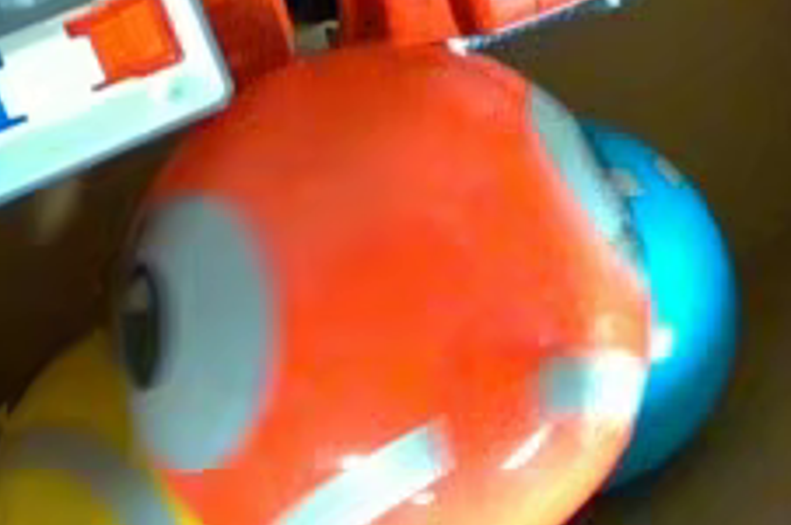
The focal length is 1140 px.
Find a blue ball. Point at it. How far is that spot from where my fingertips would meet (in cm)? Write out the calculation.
Where the fingertips would meet: pixel (418, 496), depth ≈ 9.5 cm
Blue ball: pixel (673, 225), depth ≈ 17.0 cm
Ahead = object depth − fingertip depth = 17.0 − 9.5 = 7.5 cm
Right of the fingertips ≈ 3.7 cm
Down from the fingertips ≈ -1.4 cm
Total distance = √(ahead² + right² + down²) = √(7.5² + 3.7² + (-1.4)²) = 8.5 cm
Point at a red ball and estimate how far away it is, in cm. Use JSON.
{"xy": [383, 323], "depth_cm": 10.9}
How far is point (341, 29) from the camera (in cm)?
16.7
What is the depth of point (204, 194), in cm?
11.8
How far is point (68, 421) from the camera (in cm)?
16.1
